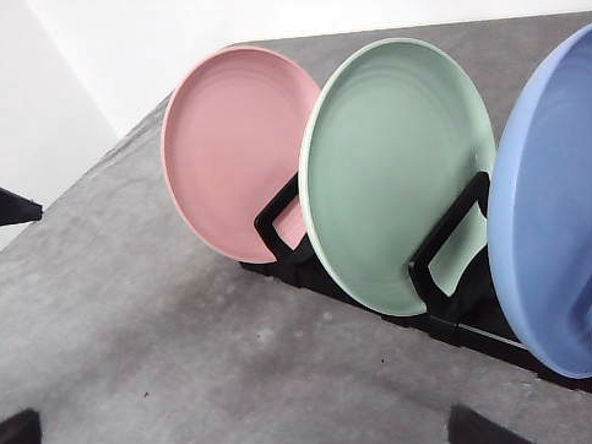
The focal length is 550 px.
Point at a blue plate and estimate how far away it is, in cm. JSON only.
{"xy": [557, 209], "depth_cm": 32.9}
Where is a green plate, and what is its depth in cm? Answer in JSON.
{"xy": [398, 134], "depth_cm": 41.9}
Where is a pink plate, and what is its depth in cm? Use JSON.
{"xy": [235, 119], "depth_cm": 53.1}
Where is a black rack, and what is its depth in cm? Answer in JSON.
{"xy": [467, 319], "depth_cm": 41.1}
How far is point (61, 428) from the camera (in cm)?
55.0
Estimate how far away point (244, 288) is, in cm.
56.9
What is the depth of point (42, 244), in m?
0.836
